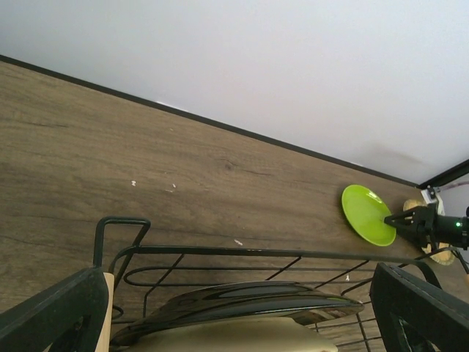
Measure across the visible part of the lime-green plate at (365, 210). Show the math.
Actual span ≈ 15.4 cm
Edge pixels: (346, 189), (391, 242)
Span in the image = √((391 − 346)² + (242 − 189)²) = 70 px
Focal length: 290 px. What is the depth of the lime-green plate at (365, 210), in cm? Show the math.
Distance = focal length × actual span / span in the image = 290 × 15.4 / 70 = 63.8 cm
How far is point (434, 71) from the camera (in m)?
0.567
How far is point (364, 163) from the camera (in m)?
0.816
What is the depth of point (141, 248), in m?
0.220
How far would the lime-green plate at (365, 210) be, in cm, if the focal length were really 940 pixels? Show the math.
Distance = focal length × actual span / span in the image = 940 × 15.4 / 70 = 206.8 cm
